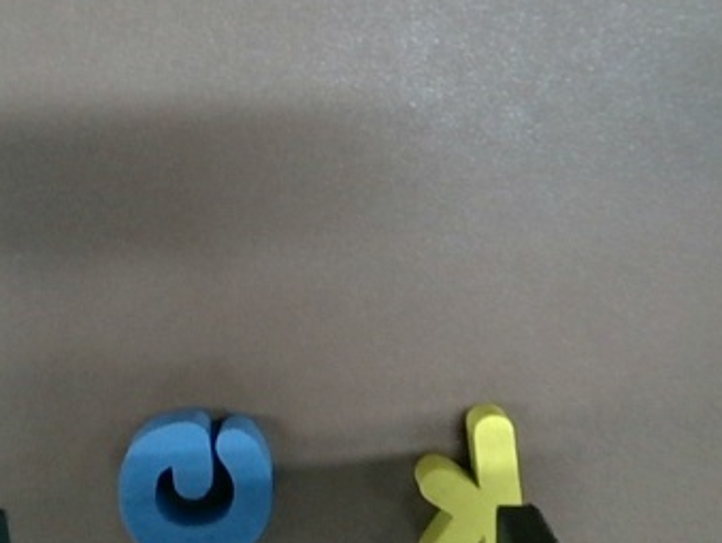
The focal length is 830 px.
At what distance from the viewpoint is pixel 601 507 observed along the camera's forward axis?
18.1cm

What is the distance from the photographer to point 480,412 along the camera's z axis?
0.560ft

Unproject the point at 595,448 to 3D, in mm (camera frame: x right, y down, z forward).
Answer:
(49, 37, 179)

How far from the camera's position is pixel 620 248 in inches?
6.76

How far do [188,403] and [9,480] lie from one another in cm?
4.1

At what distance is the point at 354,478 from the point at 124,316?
0.058 meters

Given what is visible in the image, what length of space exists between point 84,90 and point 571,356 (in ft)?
0.369

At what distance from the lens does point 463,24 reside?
16.1 centimetres

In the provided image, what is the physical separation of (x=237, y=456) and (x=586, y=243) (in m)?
0.082

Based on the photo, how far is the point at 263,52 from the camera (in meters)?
0.158

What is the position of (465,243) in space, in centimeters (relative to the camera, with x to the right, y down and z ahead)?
(2.1, -0.6, 16.9)

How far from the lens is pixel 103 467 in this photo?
0.170 meters

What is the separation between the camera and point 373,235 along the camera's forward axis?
0.167 m

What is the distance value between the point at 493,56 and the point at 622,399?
0.076 metres

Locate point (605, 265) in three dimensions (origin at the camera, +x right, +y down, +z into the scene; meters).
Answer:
(0.050, -0.002, 0.172)

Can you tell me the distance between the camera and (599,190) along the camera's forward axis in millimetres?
169

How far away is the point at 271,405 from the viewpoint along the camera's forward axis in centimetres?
17.1
